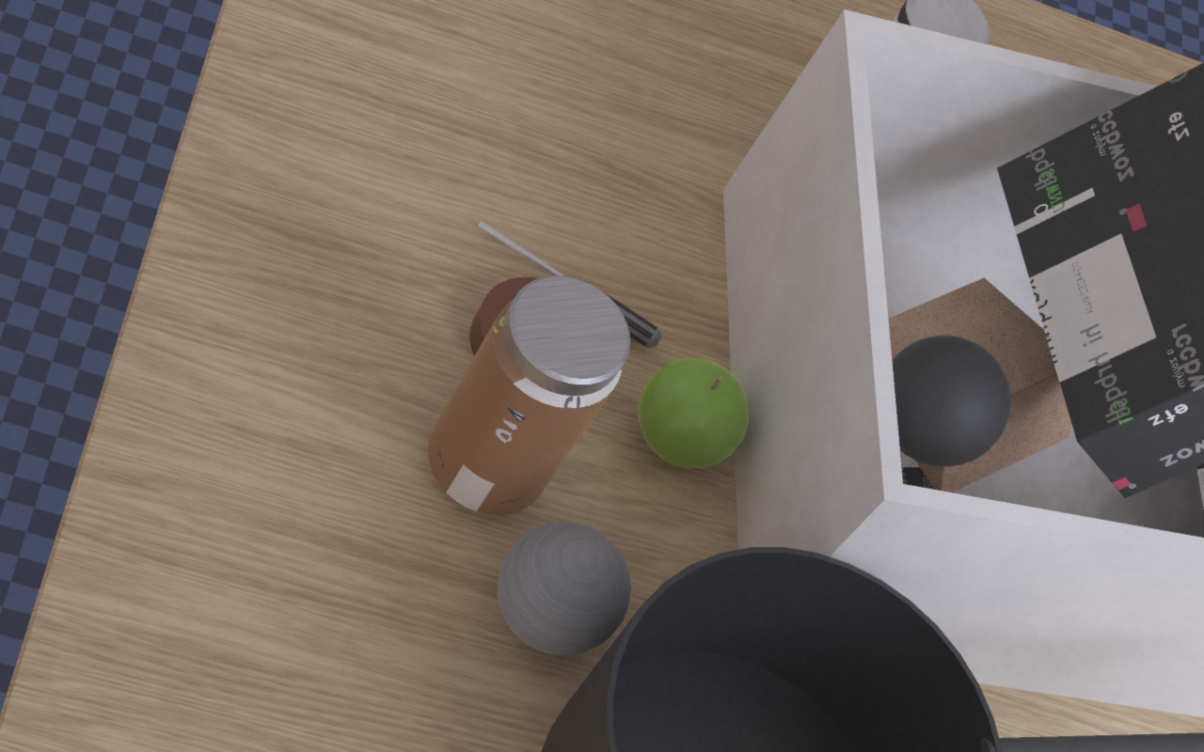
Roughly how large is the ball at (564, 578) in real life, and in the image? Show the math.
True size: about 6.5 cm
Edges: (564, 522), (564, 654)
Apparent size = 654 - 522 = 132 px
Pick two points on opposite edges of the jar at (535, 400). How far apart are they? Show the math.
True size: about 6.4 cm
Edges: (473, 359), (583, 432)
Apparent size = sqrt((583 - 473)^2 + (432 - 359)^2) = 132 px
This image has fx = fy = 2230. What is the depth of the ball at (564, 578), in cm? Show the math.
Depth = focal length * true size / apparent size = 2230 * 6.5 / 132 = 109.8 cm
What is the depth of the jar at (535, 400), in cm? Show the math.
Depth = focal length * true size / apparent size = 2230 * 6.4 / 132 = 108.1 cm
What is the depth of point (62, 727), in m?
1.02
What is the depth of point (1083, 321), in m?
1.13
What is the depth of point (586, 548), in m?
1.09
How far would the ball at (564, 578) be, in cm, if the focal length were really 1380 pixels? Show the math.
Depth = focal length * true size / apparent size = 1380 * 6.5 / 132 = 68.0 cm
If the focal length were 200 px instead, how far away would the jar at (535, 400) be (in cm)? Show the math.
Depth = focal length * true size / apparent size = 200 * 6.4 / 132 = 9.7 cm
